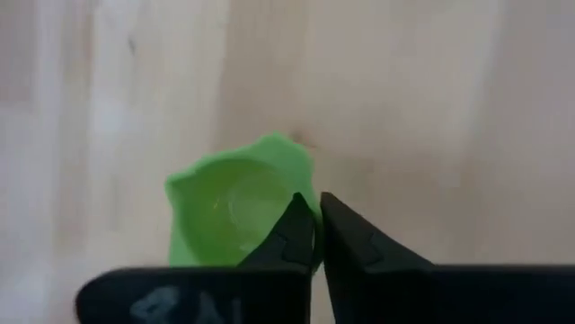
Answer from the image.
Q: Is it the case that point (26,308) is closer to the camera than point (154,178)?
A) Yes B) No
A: B
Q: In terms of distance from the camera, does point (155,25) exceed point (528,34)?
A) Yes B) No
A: A
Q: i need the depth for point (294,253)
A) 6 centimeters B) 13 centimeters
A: A
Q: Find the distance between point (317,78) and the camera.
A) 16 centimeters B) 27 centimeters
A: A
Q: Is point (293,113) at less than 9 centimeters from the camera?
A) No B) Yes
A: A
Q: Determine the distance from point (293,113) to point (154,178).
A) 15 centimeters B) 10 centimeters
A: B
